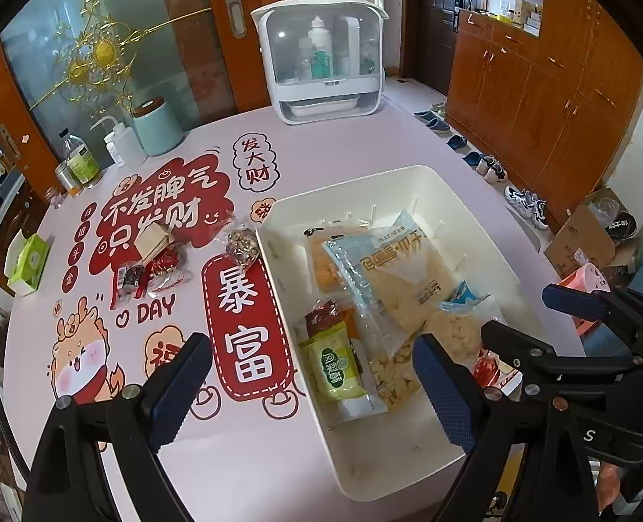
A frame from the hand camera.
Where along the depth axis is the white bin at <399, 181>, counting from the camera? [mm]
It's roughly 343 millimeters from the lens.
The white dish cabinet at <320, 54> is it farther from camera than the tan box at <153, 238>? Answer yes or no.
Yes
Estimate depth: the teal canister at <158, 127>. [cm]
Roughly 50.0 centimeters from the viewpoint.
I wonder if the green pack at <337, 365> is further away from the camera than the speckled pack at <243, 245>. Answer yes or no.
No
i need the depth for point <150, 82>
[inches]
The depth is 19.2 inches.
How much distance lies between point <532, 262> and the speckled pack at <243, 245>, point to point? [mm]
Around 448 millimeters.
